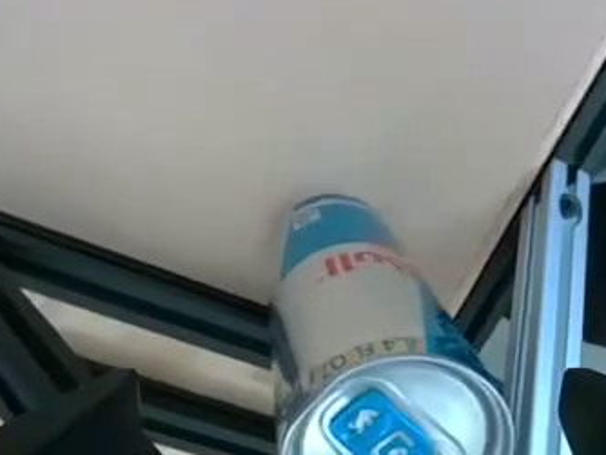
distance from fingertips to the can seen at (374, 388) ... 0.038 m
